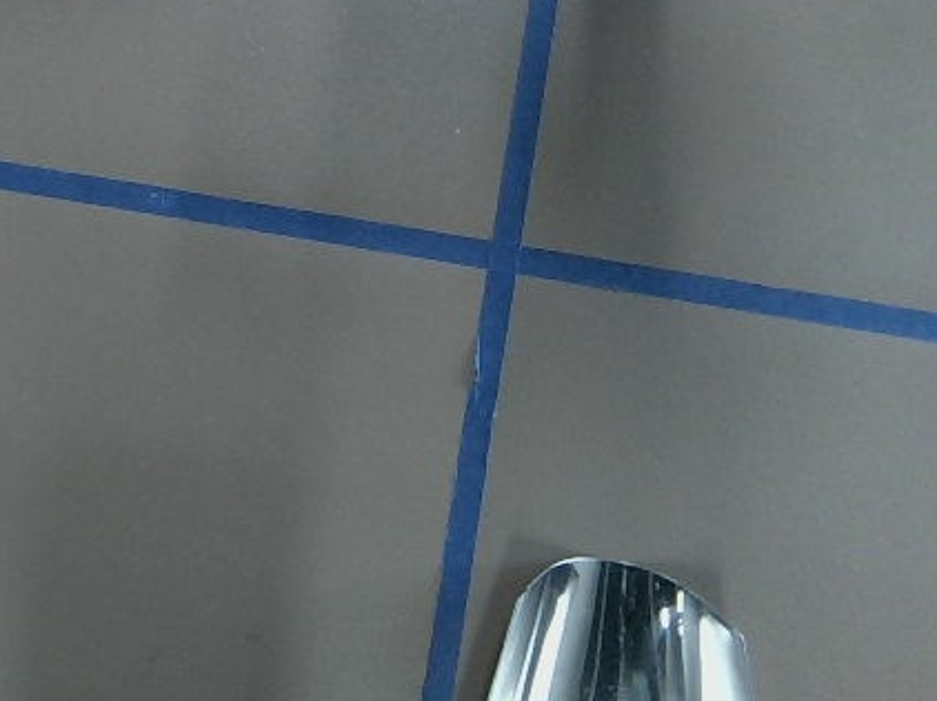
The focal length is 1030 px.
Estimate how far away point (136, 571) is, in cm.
34.0
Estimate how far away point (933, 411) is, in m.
0.340
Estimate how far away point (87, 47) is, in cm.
36.4
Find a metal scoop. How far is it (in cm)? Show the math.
Position in the image: (618, 679)
Endpoints: (494, 673), (749, 673)
Apparent span = 749 - 494 = 255 px
Physical span ~ 8.0 cm
Distance from the camera = focal length * physical span / apparent span = 1030 * 8.0 / 255 = 32.3 cm
